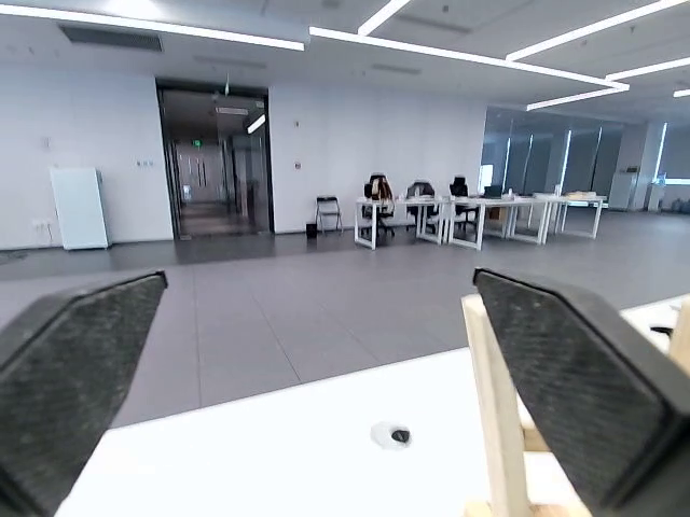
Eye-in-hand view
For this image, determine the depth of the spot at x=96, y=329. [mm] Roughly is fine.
68 mm
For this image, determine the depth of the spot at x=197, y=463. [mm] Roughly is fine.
383 mm
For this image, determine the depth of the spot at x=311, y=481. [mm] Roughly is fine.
362 mm
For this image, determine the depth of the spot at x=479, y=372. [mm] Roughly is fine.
247 mm
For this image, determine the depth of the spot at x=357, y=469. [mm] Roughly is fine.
379 mm
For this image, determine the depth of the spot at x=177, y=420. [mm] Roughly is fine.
451 mm
